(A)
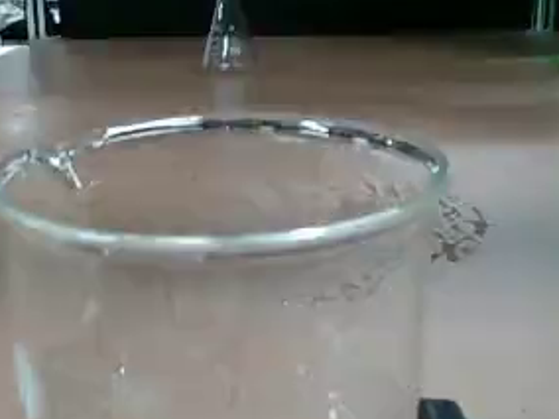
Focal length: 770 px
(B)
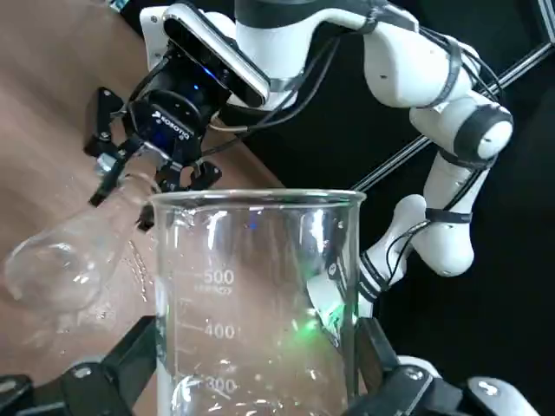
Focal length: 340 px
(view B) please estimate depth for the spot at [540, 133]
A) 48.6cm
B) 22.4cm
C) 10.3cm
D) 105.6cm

D) 105.6cm

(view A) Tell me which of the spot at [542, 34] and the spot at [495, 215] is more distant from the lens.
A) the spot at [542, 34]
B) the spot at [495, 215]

A) the spot at [542, 34]

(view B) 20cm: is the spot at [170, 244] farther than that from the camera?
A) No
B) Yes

A) No

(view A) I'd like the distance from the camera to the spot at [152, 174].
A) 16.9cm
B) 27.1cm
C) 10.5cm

A) 16.9cm

